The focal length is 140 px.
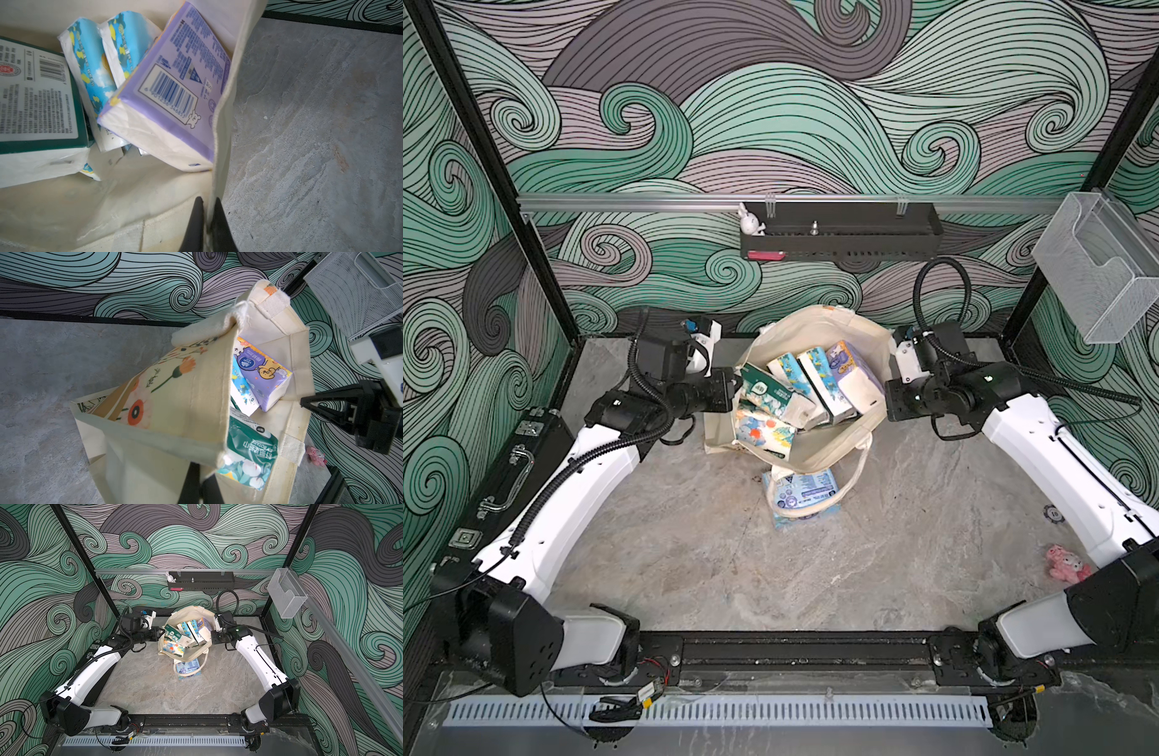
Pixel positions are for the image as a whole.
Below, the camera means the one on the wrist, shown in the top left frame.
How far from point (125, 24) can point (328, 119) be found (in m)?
0.404

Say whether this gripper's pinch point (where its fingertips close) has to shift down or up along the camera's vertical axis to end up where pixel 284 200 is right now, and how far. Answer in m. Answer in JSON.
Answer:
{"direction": "down", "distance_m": 0.100}

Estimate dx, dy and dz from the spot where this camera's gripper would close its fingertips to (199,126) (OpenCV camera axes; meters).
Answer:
(-0.005, -0.049, 0.019)

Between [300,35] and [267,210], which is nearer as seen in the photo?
[267,210]

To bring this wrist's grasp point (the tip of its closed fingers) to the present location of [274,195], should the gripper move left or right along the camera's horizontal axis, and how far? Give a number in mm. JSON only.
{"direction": "right", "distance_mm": 149}

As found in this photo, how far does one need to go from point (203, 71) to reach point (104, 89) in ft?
0.346

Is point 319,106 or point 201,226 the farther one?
point 319,106

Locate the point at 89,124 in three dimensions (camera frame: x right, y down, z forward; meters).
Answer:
(-0.131, 0.000, 0.160)

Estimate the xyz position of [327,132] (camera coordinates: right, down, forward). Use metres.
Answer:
(0.271, 0.017, 0.312)

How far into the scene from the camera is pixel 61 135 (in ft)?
0.421

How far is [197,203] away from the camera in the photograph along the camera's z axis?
0.279 ft

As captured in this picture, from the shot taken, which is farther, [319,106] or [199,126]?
[319,106]

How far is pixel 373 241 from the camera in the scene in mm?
279

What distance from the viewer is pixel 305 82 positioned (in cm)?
33.6

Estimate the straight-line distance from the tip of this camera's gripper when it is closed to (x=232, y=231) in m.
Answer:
0.268

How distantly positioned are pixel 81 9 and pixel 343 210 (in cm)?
52.9

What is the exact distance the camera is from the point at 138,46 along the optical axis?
0.411ft

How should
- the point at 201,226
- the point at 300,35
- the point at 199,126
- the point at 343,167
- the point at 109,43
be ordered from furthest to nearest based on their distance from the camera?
1. the point at 300,35
2. the point at 343,167
3. the point at 109,43
4. the point at 199,126
5. the point at 201,226

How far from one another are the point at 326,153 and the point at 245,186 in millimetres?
188

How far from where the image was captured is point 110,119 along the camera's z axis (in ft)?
0.313

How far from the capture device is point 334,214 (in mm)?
291

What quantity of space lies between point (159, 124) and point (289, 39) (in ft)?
1.356

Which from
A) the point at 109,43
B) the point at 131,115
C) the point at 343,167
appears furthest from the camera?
the point at 343,167

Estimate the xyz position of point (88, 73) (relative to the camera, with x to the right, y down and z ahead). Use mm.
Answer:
(-122, -50, 148)

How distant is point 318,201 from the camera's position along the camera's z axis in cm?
29.6

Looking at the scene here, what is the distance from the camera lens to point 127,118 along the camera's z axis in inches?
3.71

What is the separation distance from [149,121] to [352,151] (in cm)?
41.3
